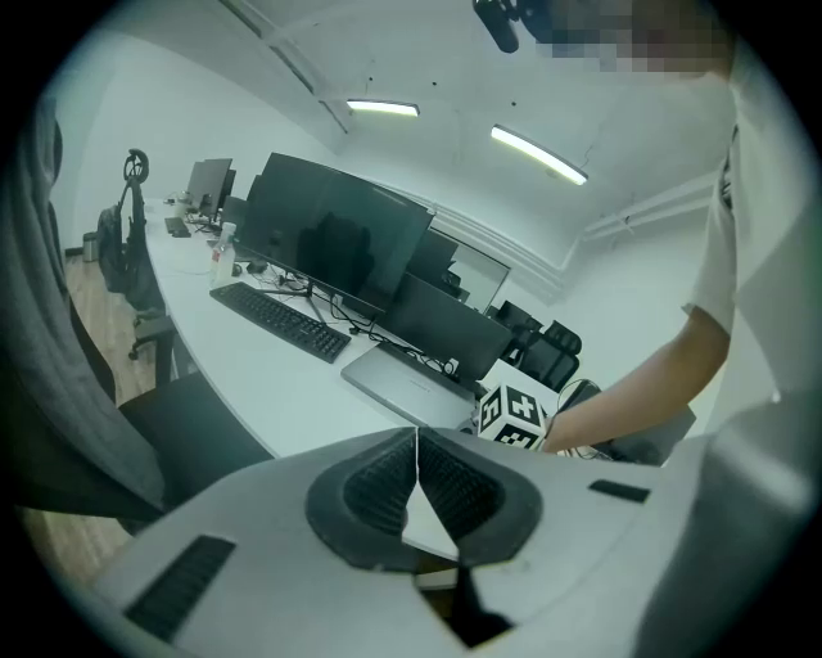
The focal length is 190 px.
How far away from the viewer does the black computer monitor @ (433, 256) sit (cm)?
Depth: 84.5 centimeters.
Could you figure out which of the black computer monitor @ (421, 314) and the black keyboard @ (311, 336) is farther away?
I'd go with the black computer monitor.
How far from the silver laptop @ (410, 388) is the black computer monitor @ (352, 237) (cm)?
Best guess: 48.5 centimeters.
